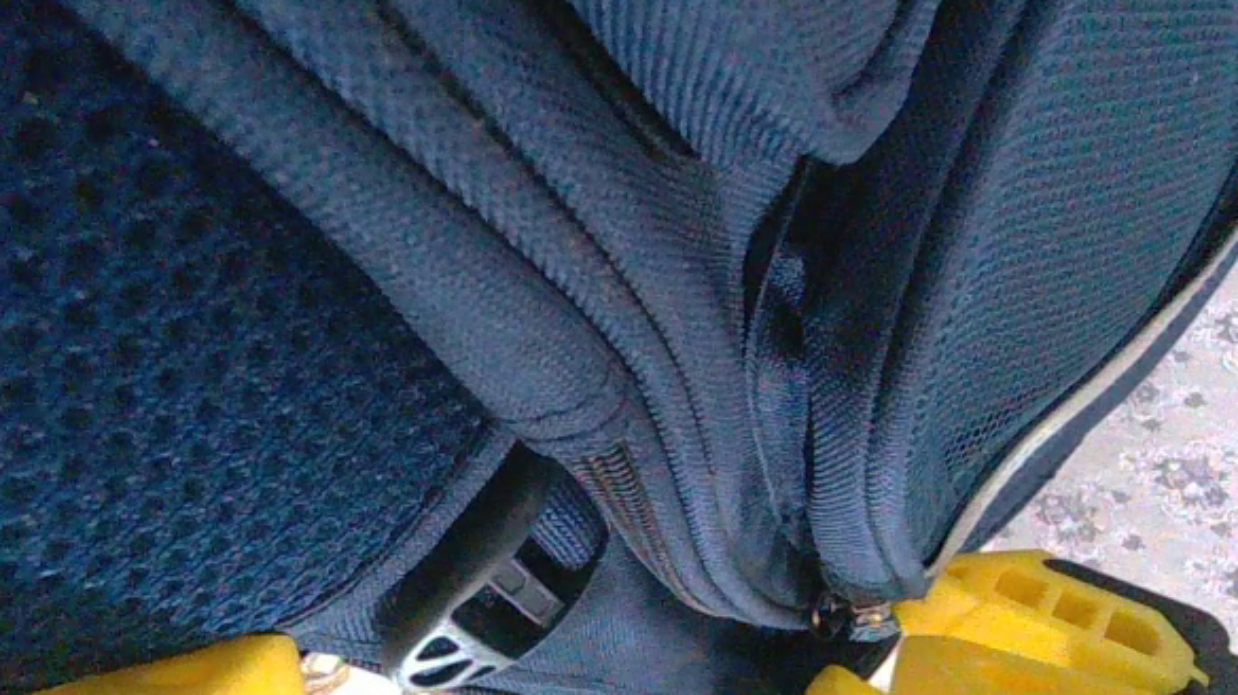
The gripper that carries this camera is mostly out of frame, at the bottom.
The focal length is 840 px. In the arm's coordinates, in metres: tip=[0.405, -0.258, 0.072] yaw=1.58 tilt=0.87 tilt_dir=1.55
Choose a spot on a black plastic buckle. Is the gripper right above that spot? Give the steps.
Black plastic buckle: pixel (469, 581)
Spot straight below the gripper: (474, 602)
Error right in the picture ≈ -0.002 m
Error up in the picture ≈ 0.006 m
Picture right, in the arm's axes = (cos(yaw), sin(yaw)) = (cos(1.58), sin(1.58)) = (-0.009, 1.000)
Picture up, in the arm's axes = (-sin(yaw), cos(yaw)) = (-1.000, -0.009)
Move = error right × picture right + error up × picture up = -0.002 × (-0.009, 1.000) + 0.006 × (-1.000, -0.009) = (-0.006, -0.002) m
Goal = tip + move = (0.405, -0.258) + (-0.006, -0.002) = (0.399, -0.260) m
Length of the move = √((-0.006)² + (-0.002)²) = 0.006 m
Lined up (within 0.02 m)? 0.006 < 0.02, so yes
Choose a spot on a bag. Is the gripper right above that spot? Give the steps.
Bag: pixel (539, 282)
Spot straight below the gripper: (474, 602)
Error right in the picture ≈ -0.004 m
Error up in the picture ≈ 0.048 m
Picture right, in the arm's axes = (cos(yaw), sin(yaw)) = (cos(1.58), sin(1.58)) = (-0.009, 1.000)
Picture up, in the arm's axes = (-sin(yaw), cos(yaw)) = (-1.000, -0.009)
Move = error right × picture right + error up × picture up = -0.004 × (-0.009, 1.000) + 0.048 × (-1.000, -0.009) = (-0.048, -0.004) m
Goal = tip + move = (0.405, -0.258) + (-0.048, -0.004) = (0.357, -0.262) m
Length of the move = √((-0.048)² + (-0.004)²) = 0.048 m
Lined up (within 0.02 m)? 0.048 ≥ 0.02, so no
